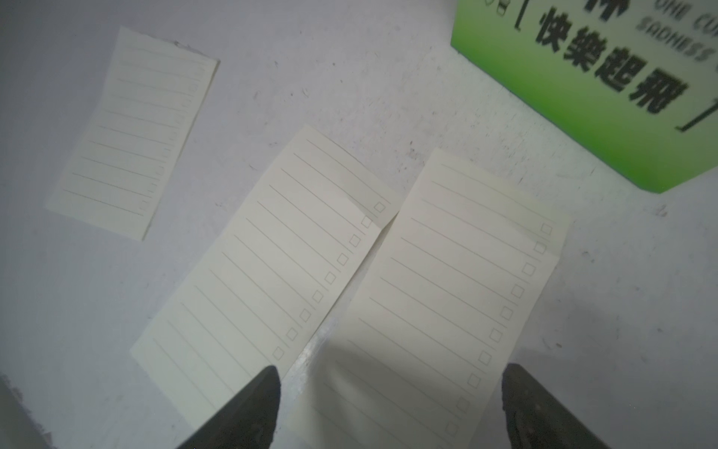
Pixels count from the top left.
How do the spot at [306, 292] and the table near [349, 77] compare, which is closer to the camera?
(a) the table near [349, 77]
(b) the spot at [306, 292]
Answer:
(b)
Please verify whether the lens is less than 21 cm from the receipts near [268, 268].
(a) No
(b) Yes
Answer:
(b)
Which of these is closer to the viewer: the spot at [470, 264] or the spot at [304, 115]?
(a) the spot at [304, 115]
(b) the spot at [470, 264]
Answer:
(b)
